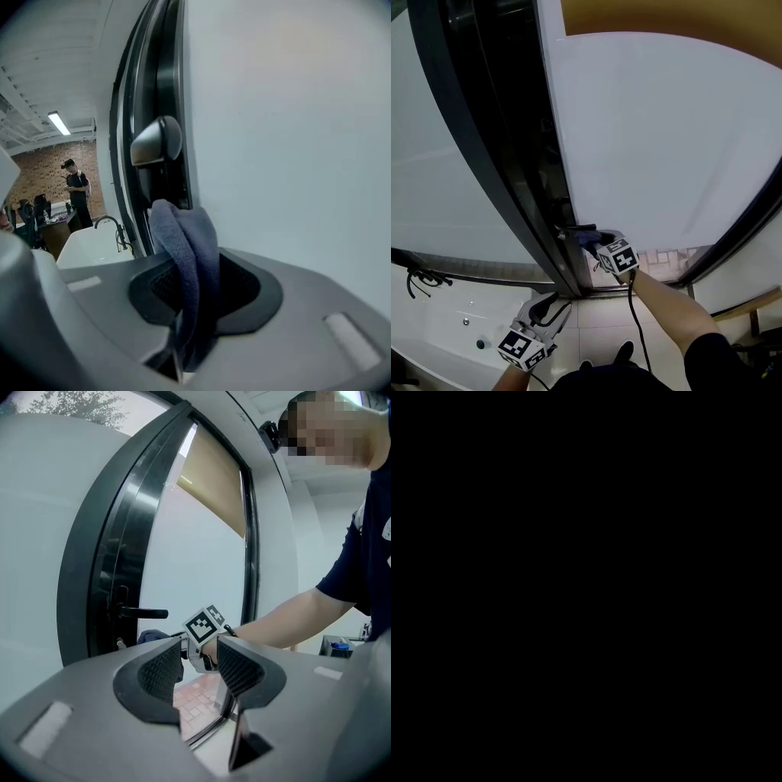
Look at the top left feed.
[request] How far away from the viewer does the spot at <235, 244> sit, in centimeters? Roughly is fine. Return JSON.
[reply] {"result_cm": 11}
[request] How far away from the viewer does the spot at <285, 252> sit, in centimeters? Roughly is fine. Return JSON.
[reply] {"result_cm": 7}
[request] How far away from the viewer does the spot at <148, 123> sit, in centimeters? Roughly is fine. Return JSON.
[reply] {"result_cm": 16}
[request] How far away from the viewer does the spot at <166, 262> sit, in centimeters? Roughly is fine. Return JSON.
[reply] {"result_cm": 7}
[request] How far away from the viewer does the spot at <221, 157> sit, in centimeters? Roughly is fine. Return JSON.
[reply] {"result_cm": 10}
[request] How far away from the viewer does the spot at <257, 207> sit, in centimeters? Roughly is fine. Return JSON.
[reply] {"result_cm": 9}
